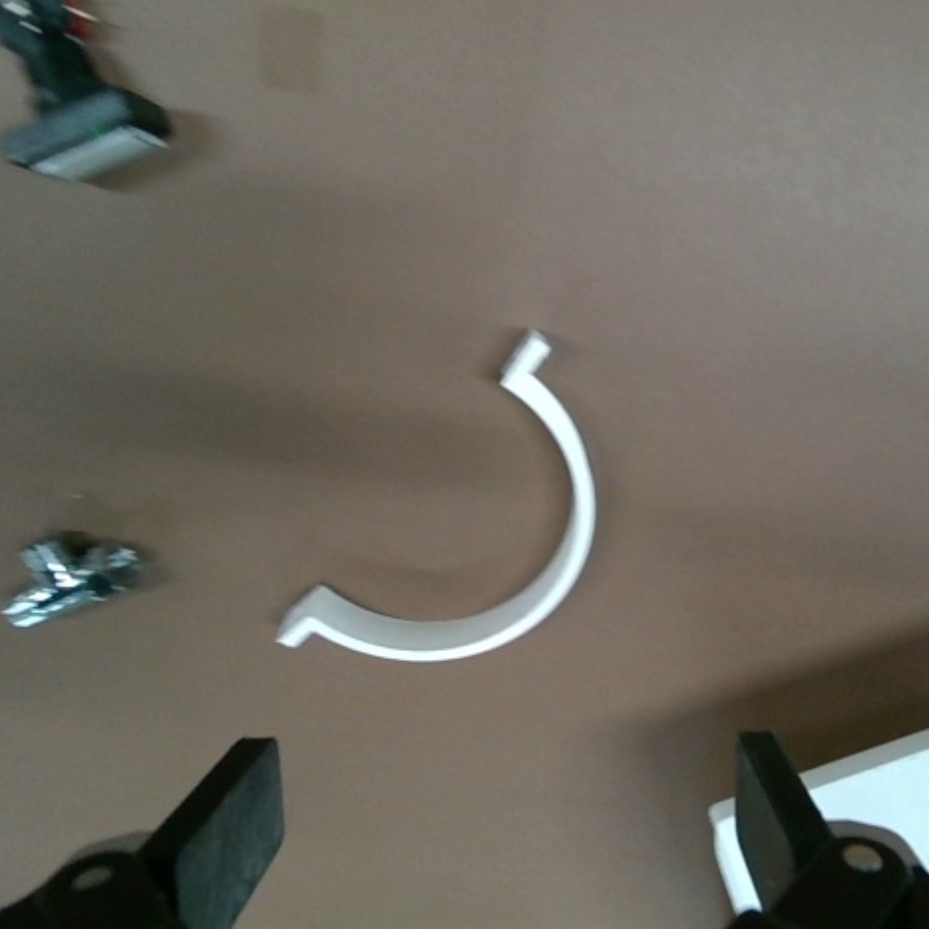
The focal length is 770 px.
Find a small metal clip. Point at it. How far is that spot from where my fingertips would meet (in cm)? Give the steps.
Where the fingertips would meet: at (512, 751), depth ≈ 16.4 cm
Small metal clip: at (68, 581), depth ≈ 35.3 cm
Forward = object depth - fingertip depth = 35.3 - 16.4 = 18.9 cm
Right of the fingertips ≈ -21.7 cm
Down from the fingertips ≈ -0.6 cm
Total distance = √(forward² + right² + down²) = √(18.9² + (-21.7)² + (-0.6)²) = 28.8 cm
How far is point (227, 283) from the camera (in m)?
0.327
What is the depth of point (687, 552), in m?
0.391
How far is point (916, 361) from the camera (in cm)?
36.4
